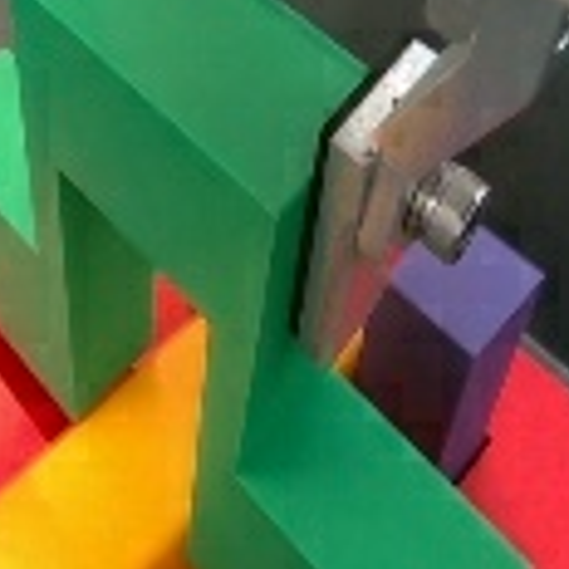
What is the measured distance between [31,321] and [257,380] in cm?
8.2

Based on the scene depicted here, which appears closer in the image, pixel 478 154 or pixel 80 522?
pixel 80 522

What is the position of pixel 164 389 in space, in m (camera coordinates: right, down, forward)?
(-0.033, 0.022, 0.206)

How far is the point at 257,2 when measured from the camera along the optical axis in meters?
0.135

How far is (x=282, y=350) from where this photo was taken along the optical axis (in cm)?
13.7

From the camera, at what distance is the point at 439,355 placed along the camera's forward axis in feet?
0.643

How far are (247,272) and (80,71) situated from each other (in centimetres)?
4.0

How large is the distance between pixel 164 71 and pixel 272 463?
6.3 cm

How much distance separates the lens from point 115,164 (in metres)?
0.135

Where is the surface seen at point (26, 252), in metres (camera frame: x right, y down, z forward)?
(-0.061, -0.006, 0.176)

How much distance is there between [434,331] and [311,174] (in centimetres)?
8.7

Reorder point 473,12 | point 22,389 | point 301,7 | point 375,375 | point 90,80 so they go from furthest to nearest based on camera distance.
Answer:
point 301,7 → point 22,389 → point 375,375 → point 90,80 → point 473,12

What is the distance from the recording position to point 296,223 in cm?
11.8

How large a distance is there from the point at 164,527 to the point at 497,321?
0.291ft

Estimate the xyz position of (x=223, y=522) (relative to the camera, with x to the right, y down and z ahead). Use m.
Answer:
(-0.013, 0.038, 0.163)

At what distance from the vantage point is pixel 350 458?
15.8cm

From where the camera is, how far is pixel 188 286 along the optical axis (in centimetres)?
13.4

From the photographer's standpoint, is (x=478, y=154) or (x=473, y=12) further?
(x=478, y=154)

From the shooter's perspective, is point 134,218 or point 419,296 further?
point 419,296

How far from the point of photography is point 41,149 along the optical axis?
15.1 cm

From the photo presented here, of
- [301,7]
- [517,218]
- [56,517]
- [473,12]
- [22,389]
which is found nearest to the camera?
[473,12]

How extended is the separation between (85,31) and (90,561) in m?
0.096

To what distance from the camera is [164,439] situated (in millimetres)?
197
